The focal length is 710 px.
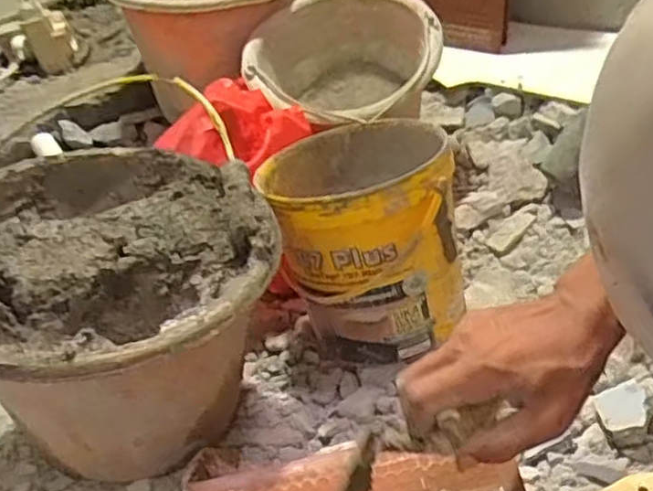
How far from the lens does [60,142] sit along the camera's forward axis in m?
1.087

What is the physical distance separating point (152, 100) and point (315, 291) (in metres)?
0.560

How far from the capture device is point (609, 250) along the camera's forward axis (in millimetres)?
286

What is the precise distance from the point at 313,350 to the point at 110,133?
54.2 cm

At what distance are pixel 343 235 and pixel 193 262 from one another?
130 mm

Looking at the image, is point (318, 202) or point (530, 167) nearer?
point (318, 202)

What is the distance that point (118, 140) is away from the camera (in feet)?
3.686

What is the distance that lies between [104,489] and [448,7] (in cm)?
81.8

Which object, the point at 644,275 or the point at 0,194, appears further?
the point at 0,194

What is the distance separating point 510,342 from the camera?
407 millimetres

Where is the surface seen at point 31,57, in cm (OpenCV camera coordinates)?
(-48.5, -30.9, 128.1)

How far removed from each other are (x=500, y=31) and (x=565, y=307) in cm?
76.1

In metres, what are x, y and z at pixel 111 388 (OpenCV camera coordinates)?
(-0.148, 0.100, 0.508)

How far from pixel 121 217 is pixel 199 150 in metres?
0.153

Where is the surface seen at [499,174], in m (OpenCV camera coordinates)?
(0.220, -0.090, 0.900)

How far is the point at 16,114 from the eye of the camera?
1.102m

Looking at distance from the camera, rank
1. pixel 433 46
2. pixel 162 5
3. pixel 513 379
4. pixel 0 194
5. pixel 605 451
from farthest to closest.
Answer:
pixel 162 5, pixel 433 46, pixel 0 194, pixel 605 451, pixel 513 379

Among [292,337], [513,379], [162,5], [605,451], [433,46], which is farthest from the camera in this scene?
[162,5]

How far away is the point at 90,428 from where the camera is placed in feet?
1.785

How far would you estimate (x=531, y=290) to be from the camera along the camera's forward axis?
0.761 meters

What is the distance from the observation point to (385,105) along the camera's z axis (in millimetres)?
812

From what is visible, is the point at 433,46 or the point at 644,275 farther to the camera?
the point at 433,46

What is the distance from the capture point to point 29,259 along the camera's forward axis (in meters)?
0.615
